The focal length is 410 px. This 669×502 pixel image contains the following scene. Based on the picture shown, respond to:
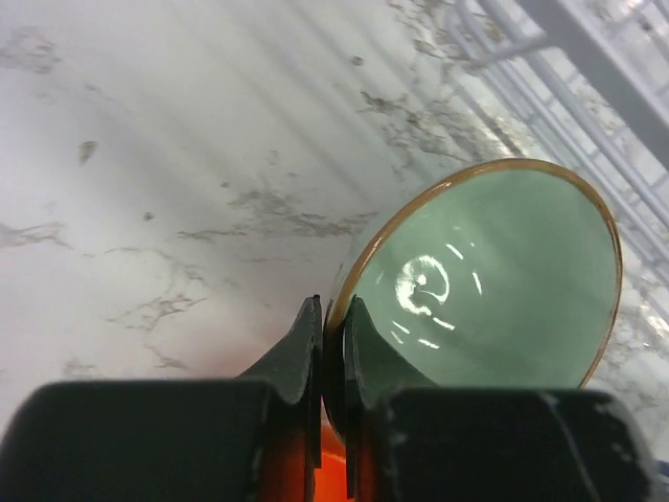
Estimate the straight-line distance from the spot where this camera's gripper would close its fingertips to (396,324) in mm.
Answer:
27

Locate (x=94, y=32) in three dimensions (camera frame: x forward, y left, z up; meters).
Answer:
(0.168, 0.102, 0.091)

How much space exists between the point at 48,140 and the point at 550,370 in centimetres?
23.6

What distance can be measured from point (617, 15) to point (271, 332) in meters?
0.211

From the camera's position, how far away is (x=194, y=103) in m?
0.177

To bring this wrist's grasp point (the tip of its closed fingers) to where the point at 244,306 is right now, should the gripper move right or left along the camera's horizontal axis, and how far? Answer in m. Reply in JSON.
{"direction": "left", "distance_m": 0.046}

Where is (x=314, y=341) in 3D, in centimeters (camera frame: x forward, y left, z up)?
(9.9, 0.6, -2.2)

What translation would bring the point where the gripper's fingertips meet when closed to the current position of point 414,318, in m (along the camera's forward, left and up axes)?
(0.013, -0.031, -0.008)

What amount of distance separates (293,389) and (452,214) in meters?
0.120

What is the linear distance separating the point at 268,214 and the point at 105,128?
0.080m

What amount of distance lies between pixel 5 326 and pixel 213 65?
16.6cm

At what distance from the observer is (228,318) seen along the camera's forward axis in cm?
20.5

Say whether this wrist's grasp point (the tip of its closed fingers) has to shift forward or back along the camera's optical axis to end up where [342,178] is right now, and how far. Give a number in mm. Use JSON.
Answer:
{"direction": "forward", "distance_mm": 39}

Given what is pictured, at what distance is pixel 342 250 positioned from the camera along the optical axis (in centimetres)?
19.8

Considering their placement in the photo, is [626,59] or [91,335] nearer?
[626,59]

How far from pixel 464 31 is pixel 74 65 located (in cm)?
16.6

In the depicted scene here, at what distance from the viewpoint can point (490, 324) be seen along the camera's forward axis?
0.168 meters

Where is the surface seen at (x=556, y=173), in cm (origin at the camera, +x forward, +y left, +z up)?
(13.2, -7.0, 2.6)

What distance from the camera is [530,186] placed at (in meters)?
0.137

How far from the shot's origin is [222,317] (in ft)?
0.674

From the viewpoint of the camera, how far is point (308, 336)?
3.99 inches

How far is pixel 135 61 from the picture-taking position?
0.564 ft

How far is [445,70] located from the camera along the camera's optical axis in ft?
0.580

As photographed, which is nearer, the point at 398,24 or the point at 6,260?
the point at 398,24

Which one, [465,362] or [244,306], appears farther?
[244,306]
